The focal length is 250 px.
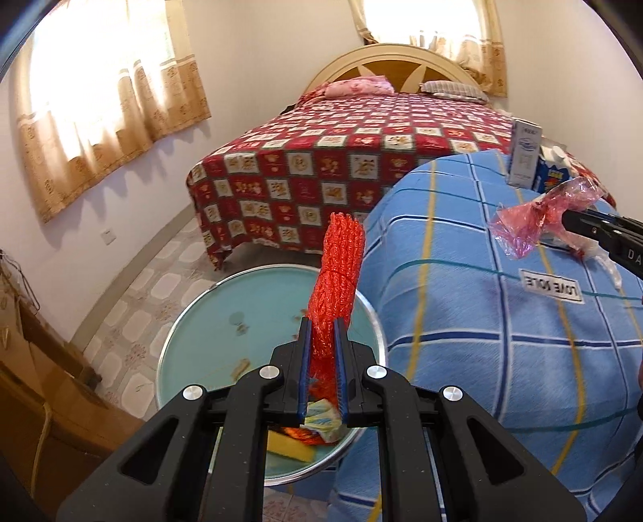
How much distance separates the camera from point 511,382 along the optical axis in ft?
0.410

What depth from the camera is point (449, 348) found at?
0.165 m

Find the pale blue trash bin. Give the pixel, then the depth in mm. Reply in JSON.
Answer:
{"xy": [193, 333], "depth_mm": 246}

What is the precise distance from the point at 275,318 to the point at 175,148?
6.034ft

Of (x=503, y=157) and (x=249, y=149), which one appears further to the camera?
(x=249, y=149)

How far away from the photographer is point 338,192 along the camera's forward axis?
2.476 ft

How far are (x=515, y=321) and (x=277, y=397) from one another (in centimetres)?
19.8

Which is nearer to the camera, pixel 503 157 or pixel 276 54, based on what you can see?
pixel 503 157

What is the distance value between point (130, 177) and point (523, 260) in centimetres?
185.1

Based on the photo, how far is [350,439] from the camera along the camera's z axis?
13.4cm

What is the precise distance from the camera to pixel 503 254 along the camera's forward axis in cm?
22.4

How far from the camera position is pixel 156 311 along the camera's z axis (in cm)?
107.7

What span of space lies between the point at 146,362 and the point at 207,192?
0.808 metres

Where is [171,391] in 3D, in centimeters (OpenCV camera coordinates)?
(-14.7, 12.5, 18.7)

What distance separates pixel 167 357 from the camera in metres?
0.206

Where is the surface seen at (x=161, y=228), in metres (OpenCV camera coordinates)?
(-1.170, -0.265, 1.528)

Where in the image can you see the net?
[337, 273]

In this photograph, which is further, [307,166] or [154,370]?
[154,370]

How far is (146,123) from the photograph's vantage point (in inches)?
43.84
